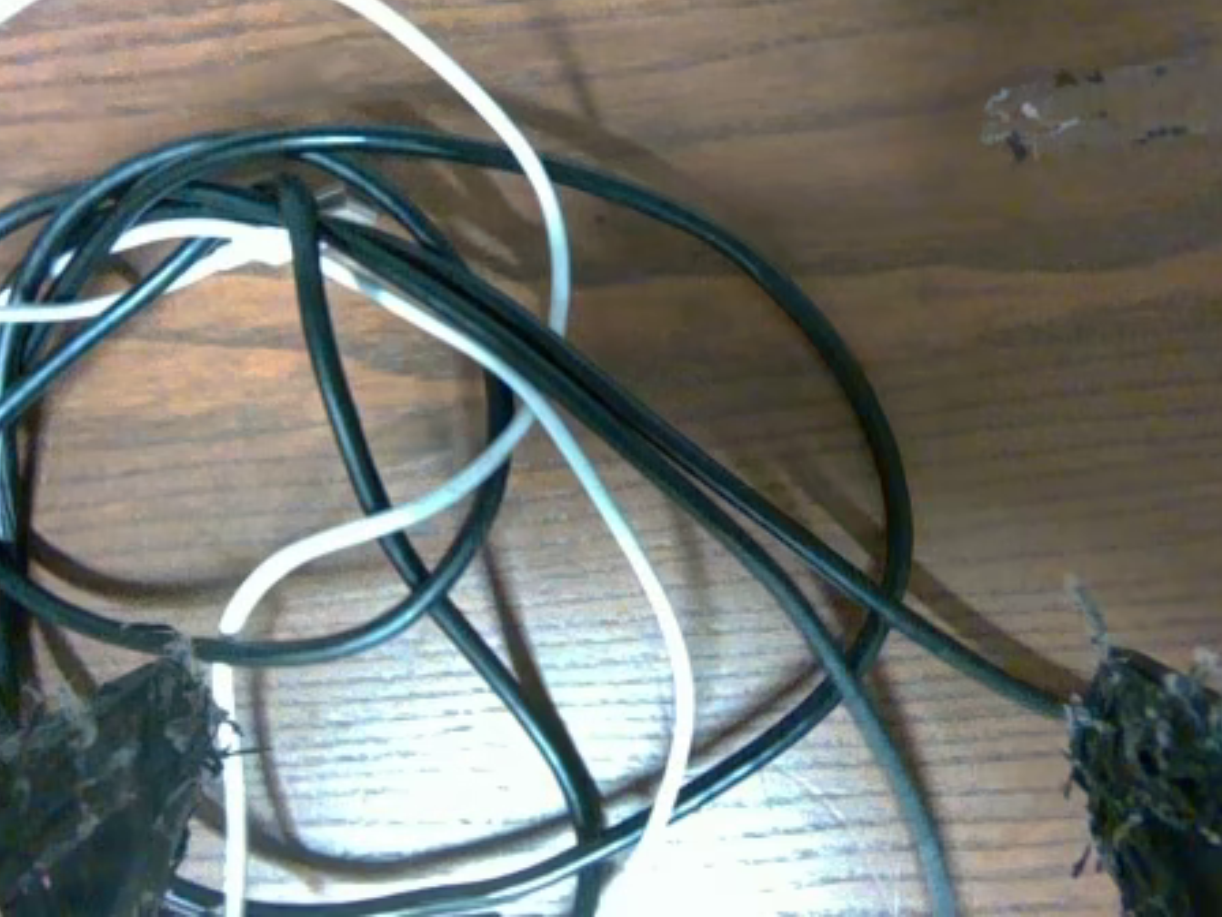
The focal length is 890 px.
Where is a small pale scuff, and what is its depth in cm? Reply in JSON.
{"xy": [1138, 102], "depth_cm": 17.1}
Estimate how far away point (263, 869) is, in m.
0.175
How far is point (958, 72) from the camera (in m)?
0.174
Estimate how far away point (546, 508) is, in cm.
17.6
